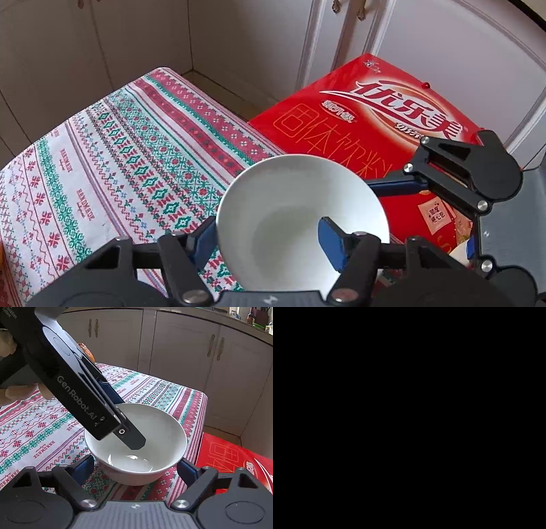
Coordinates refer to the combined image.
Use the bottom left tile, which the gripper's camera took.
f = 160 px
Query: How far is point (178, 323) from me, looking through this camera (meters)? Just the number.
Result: 0.760
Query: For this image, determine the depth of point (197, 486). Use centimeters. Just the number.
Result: 7.2
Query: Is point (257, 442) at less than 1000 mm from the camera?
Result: Yes.
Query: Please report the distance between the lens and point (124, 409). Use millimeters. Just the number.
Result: 185
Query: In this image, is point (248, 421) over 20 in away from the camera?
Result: Yes.
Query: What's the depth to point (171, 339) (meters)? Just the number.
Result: 0.829
